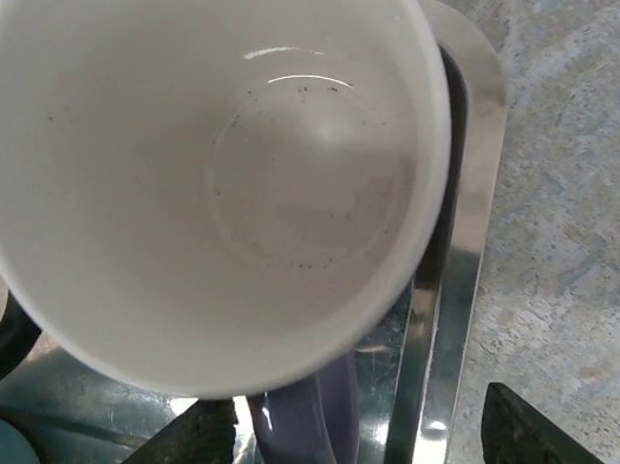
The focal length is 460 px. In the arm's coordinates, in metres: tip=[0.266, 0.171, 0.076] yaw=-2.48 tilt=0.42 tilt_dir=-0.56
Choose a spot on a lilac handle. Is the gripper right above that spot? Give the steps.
Lilac handle: at (310, 429)
Going straight down, the gripper lands at: (388, 330)
Offset right in the image ≈ -0.009 m
Offset up in the image ≈ -0.002 m
Image right, in the arm's axes = (cos(yaw), sin(yaw)) = (cos(-2.48), sin(-2.48)) = (-0.789, -0.614)
Image up, in the arm's axes = (-sin(yaw), cos(yaw)) = (0.614, -0.789)
Move = offset right × image right + offset up × image up = -0.009 × (-0.789, -0.614) + (-0.002) × (0.614, -0.789) = (0.006, 0.007) m
Target = tip + move = (0.266, 0.171) + (0.006, 0.007) = (0.272, 0.178) m
Length of the move = √(0.006² + 0.007²) = 0.009 m
Lined up (within 0.02 m)? 0.009 < 0.02, so yes
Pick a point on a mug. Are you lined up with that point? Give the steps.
Mug: at (203, 158)
Going straight down, the gripper lands at: (388, 330)
Offset right in the image ≈ -0.051 m
Offset up in the image ≈ 0.056 m
Image right, in the arm's axes = (cos(yaw), sin(yaw)) = (cos(-2.48), sin(-2.48)) = (-0.789, -0.614)
Image up, in the arm's axes = (-sin(yaw), cos(yaw)) = (0.614, -0.789)
Move = offset right × image right + offset up × image up = -0.051 × (-0.789, -0.614) + 0.056 × (0.614, -0.789) = (0.075, -0.013) m
Target = tip + move = (0.266, 0.171) + (0.075, -0.013) = (0.341, 0.158) m
Length of the move = √(0.075² + (-0.013)²) = 0.076 m
Lined up (within 0.02 m)? 0.076 ≥ 0.02, so no
